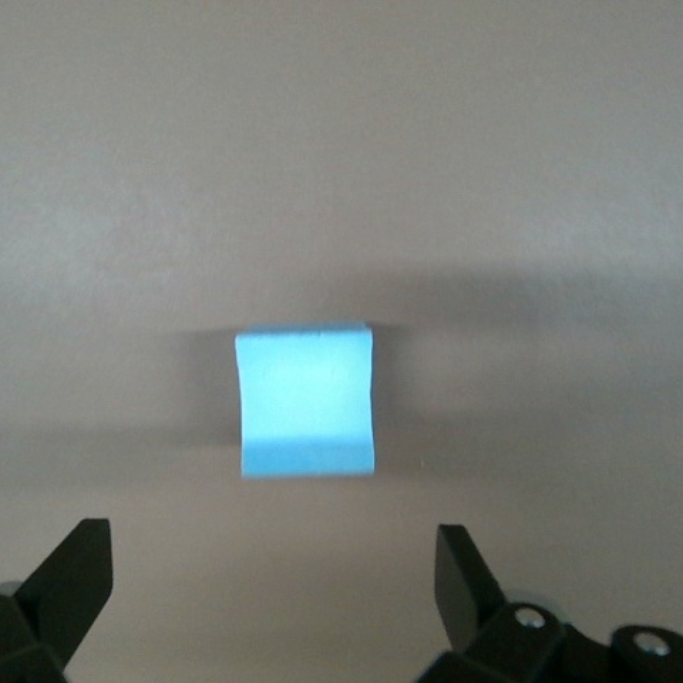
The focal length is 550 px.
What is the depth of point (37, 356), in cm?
28.6
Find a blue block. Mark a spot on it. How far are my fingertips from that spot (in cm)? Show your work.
Where the fingertips would meet: pixel (274, 556), depth: about 16.4 cm
Blue block: pixel (302, 376), depth: about 23.0 cm
Forward = object depth - fingertip depth = 23.0 - 16.4 = 6.6 cm
Right of the fingertips: about 0.8 cm
Down from the fingertips: about -5.0 cm
Total distance = sqrt(forward^2 + right^2 + down^2) = sqrt(6.6^2 + 0.8^2 + (-5.0)^2) = 8.3 cm
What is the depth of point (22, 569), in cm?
30.1
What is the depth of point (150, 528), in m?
0.30
